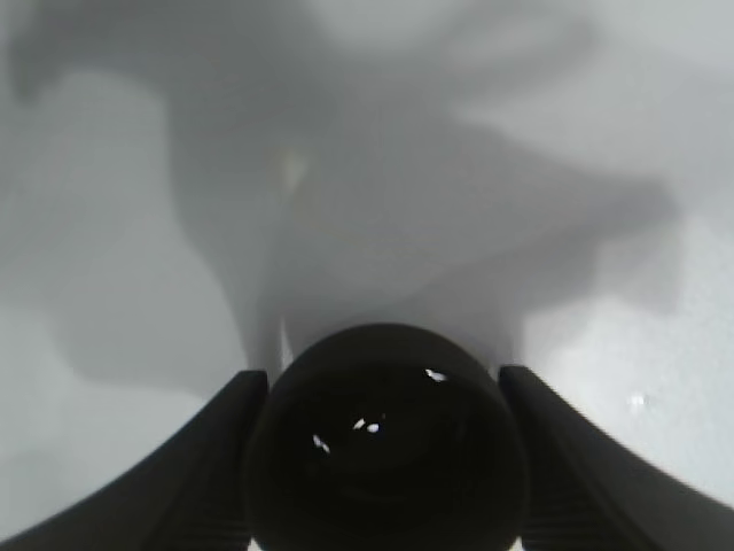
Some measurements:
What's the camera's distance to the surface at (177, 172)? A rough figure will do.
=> The surface at (177, 172) has a depth from the camera of 5 inches.
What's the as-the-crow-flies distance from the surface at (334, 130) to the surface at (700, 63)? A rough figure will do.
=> The straight-line distance between the surface at (334, 130) and the surface at (700, 63) is 3 inches.
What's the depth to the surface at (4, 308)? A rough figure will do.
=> The surface at (4, 308) has a depth from the camera of 6 inches.
